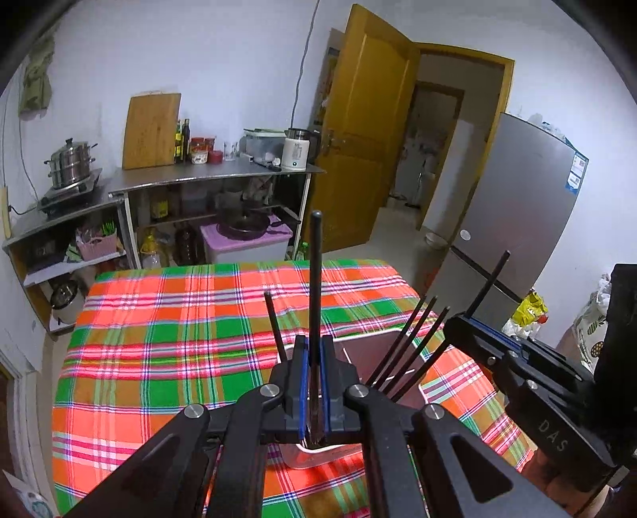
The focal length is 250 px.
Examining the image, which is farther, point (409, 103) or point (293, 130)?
point (409, 103)

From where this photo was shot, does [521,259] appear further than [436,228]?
No

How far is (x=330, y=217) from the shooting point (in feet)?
5.837

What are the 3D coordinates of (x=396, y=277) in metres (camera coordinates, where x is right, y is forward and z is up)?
(0.211, 0.619, 0.003)

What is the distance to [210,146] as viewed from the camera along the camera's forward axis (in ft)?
4.067

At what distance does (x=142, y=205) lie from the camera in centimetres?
108.4

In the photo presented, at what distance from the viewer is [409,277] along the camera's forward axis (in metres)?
2.023

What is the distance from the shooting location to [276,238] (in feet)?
4.754

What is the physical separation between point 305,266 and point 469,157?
2.735 metres

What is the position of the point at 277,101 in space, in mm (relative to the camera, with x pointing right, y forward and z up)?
(-256, 1317, 1195)

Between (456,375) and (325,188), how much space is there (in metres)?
1.456

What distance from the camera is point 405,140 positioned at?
3024mm

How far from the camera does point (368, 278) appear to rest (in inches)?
23.26

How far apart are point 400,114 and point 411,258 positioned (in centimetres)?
135.9

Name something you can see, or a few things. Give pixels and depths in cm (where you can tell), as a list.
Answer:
- grey fridge (518, 215): 79.1 cm
- yellow wooden door (366, 132): 149.2 cm
- stacked steamer pot (72, 163)
- wooden cutting board (151, 132): 94.7 cm
- table stand steel shelves (207, 175): 100.7 cm
- white kettle (297, 154): 120.9 cm

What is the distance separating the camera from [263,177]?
1436 mm

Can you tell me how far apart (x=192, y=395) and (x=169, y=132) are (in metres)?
1.383

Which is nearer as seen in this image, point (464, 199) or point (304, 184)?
point (304, 184)
